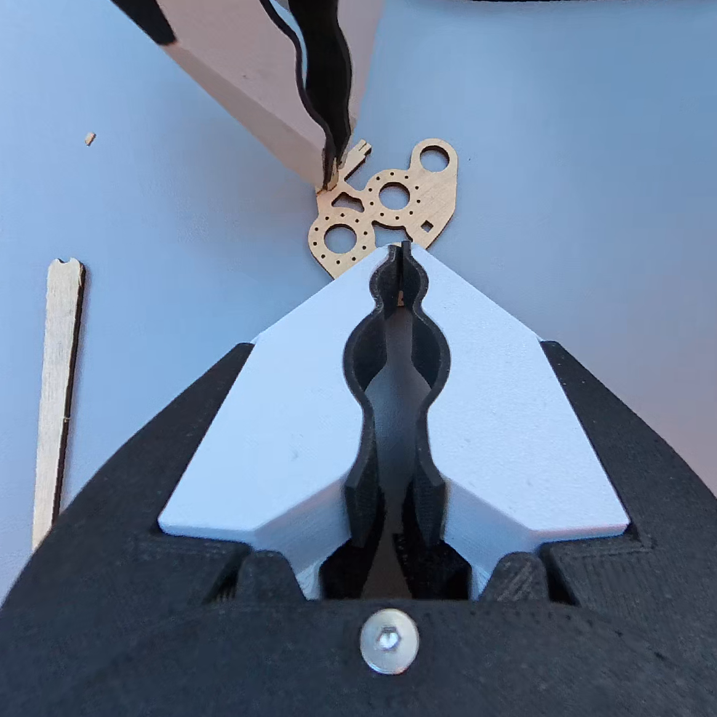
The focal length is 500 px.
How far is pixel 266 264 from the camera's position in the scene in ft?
0.507

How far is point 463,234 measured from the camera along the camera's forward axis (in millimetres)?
157

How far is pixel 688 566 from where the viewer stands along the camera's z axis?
0.060 metres

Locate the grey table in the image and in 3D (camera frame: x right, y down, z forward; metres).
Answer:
(645,218), at (0.101, -0.050, 0.158)

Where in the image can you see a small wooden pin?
[357,152]

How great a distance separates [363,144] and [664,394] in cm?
12.6

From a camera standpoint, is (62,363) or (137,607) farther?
(62,363)

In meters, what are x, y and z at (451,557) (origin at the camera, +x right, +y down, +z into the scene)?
(0.026, 0.052, 0.140)

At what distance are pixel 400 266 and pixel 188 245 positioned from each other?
69mm

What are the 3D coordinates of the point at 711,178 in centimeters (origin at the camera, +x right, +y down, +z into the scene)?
(12.9, -6.6, 16.1)

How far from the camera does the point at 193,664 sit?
55 mm

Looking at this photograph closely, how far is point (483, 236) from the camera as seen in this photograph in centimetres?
15.7

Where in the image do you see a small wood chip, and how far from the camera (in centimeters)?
(90,139), 16.0 centimeters

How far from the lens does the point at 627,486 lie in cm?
6.9

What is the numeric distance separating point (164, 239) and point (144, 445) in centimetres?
9.3

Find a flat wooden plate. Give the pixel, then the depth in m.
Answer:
(412,195), 0.157 m

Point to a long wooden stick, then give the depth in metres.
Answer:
(60, 396), 0.144 metres

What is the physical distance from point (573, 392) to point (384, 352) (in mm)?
42

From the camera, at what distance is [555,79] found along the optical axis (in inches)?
6.59

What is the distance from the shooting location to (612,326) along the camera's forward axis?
0.498ft
